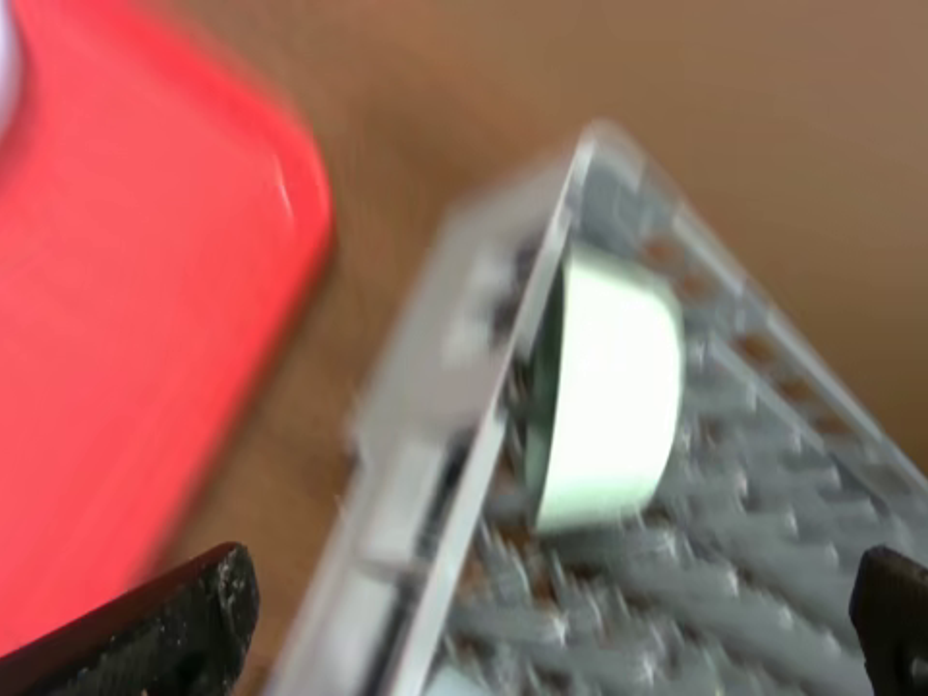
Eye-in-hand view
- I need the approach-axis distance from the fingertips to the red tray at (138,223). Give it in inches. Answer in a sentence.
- The axial distance from the jaws to the red tray at (138,223) is 5.8 in.
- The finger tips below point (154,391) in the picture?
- Yes.
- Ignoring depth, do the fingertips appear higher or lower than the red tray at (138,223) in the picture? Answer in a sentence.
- The fingertips are lower in the picture.
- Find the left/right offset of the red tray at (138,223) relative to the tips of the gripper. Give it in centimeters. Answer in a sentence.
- The lateral shift required before the jaws line up with the red tray at (138,223) is 14.9 cm to the left.
